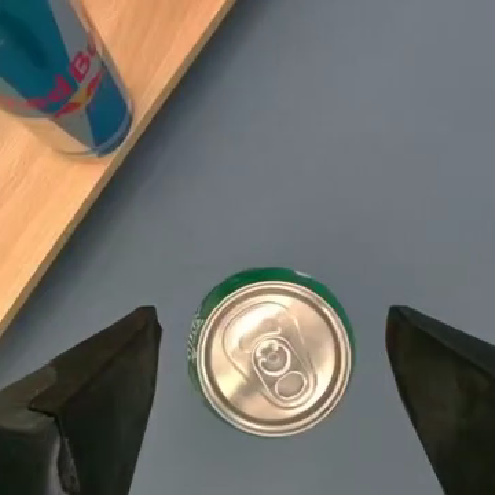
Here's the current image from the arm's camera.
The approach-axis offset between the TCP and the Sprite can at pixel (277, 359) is 3 cm.
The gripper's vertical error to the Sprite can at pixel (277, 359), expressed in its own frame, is 3 cm down.
